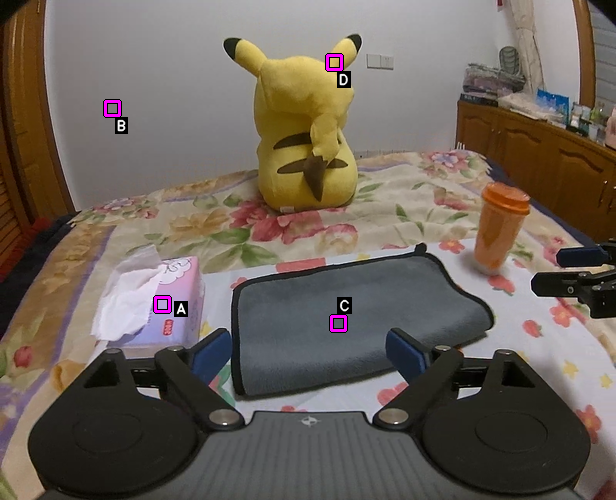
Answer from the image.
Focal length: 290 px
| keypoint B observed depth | 111 cm |
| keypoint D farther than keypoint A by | 30 cm |
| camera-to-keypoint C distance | 31 cm |
